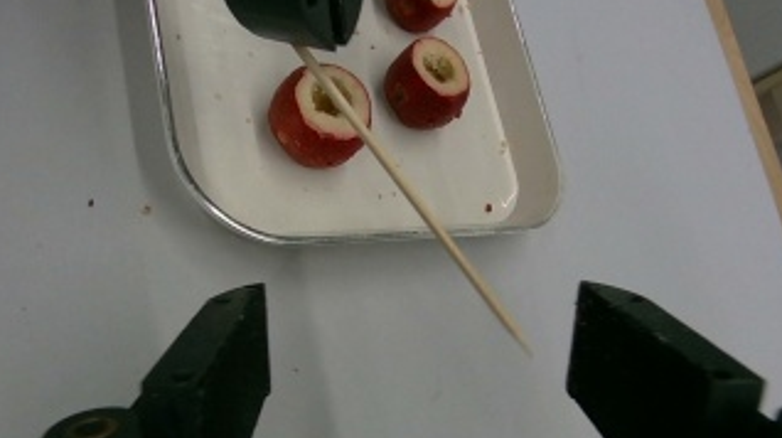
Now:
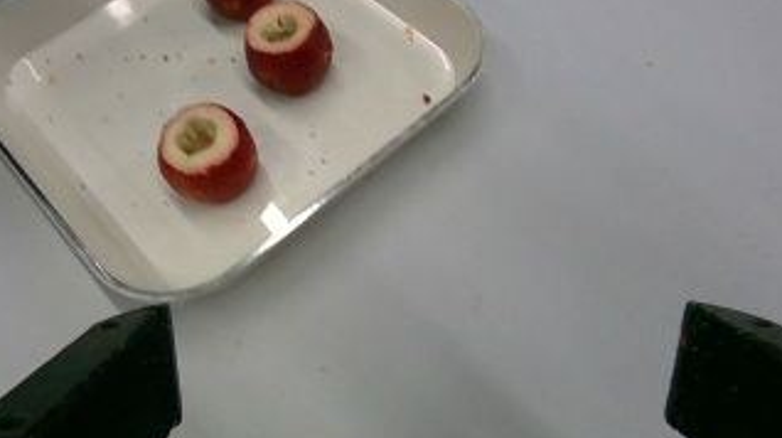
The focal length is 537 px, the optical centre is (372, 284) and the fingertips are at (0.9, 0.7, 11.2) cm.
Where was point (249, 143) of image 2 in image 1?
[361, 139]
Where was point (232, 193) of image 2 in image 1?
[316, 163]
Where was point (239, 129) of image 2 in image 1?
[367, 123]
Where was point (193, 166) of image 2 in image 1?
[315, 121]
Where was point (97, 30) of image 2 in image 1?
out of view
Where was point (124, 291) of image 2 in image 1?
[184, 179]
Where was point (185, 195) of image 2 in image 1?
[276, 132]
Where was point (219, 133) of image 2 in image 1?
[350, 112]
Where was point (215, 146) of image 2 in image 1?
[341, 120]
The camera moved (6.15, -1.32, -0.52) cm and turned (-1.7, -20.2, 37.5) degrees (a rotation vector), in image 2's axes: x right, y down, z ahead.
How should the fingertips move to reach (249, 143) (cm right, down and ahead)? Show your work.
In image 1: (361, 139)
Lens distortion: small
Corrected for the turn = (361, 139) rotated by (1.7, 20.2, -37.5) degrees = (446, 96)
Disparity in x = 446 - 249 = 197 px
Pixels from centre = 446 - 372 = 74 px
Depth = (focal length * move right - pixels from centre * move ahead) / disparity = (537 * 6.15 - 74 * (-0.52)) / 197 = (3302.55 - (-38.48)) / 197 = 3341.03 / 197 = 17.0 cm
Right of the camera = (x - centre x) * depth / focal length = (249 - 372) * 17.0 / 537 = -3.9 cm
Down from the camera = (y - centre y) * depth / focal length = (143 - 284) * 17.0 / 537 = -4.5 cm
Offset = (right, down, depth) - fingertips = (-3.9, -4.5, 17.0) - (0.9, 0.7, 11.2) = (-4.8, -5.2, 5.8) cm
Between the fingers? no
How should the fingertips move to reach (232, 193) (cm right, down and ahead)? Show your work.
In image 1: (316, 163)
Lens distortion: small
Corrected for the turn = (316, 163) rotated by (1.7, 20.2, -37.5) degrees = (426, 146)
Disparity in x = 426 - 232 = 194 px
Pixels from centre = 426 - 372 = 54 px
Depth = (focal length * move right - pixels from centre * move ahead) / disparity = (537 * 6.15 - 54 * (-0.52)) / 194 = (3302.55 - (-28.08)) / 194 = 3330.63 / 194 = 17.2 cm
Right of the camera = (x - centre x) * depth / focal length = (232 - 372) * 17.2 / 537 = -4.5 cm
Down from the camera = (y - centre y) * depth / focal length = (193 - 284) * 17.2 / 537 = -2.9 cm
Offset = (right, down, depth) - fingertips = (-4.5, -2.9, 17.2) - (0.9, 0.7, 11.2) = (-5.4, -3.6, 6.0) cm
Between the fingers? no
